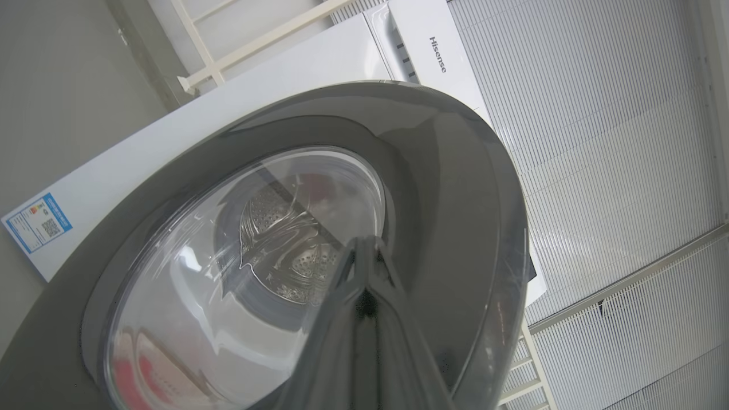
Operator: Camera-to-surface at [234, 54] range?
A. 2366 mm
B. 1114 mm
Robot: B.
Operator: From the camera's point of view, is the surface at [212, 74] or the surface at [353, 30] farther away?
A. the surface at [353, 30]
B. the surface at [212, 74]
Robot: B.
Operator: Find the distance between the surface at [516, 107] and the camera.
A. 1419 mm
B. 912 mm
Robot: A.
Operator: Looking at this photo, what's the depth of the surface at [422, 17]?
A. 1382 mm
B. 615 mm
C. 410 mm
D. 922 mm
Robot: C.
